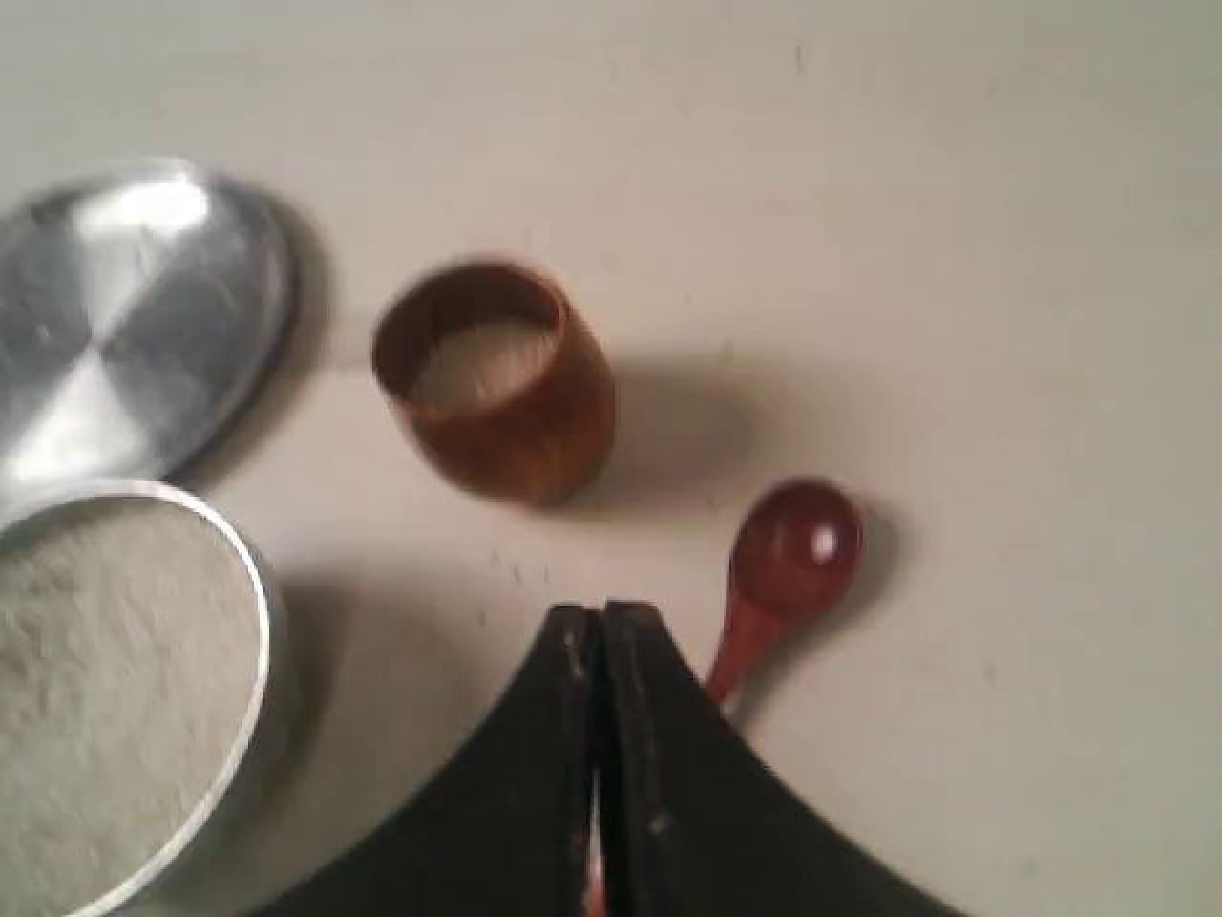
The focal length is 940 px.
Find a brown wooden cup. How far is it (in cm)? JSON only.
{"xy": [527, 447], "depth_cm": 29.5}
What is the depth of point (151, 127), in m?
0.511
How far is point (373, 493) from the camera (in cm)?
36.7
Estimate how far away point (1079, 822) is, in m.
0.267
